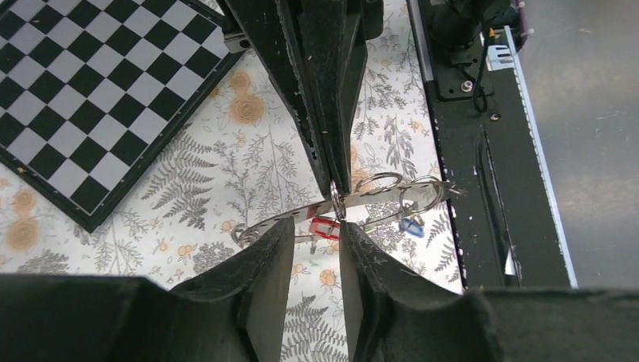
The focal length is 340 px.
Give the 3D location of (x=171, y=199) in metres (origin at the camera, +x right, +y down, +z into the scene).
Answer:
(-0.184, 0.023, 0.423)

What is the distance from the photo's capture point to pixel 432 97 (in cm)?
45.1

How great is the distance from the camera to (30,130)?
16.68 inches

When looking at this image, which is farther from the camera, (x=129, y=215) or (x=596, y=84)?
(x=596, y=84)

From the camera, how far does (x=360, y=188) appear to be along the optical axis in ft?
1.388

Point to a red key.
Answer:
[324,226]

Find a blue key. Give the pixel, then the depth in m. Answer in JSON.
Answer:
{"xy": [412, 226], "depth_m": 0.413}

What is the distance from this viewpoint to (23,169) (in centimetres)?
41.2

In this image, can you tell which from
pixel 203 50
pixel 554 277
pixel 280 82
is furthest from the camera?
pixel 203 50

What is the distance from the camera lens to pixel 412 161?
17.06 inches

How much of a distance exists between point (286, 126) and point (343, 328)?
0.837 feet

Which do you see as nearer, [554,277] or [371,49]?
[554,277]

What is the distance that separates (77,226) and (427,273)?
0.428 m

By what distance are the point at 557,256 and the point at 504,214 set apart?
0.076 m

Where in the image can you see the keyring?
(338, 204)

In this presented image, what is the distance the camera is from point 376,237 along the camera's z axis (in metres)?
0.412

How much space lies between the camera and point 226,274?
86mm

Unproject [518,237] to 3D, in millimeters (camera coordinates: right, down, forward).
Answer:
(237, 67, 407)

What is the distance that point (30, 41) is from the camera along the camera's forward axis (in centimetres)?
45.3

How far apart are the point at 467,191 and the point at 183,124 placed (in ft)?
1.199
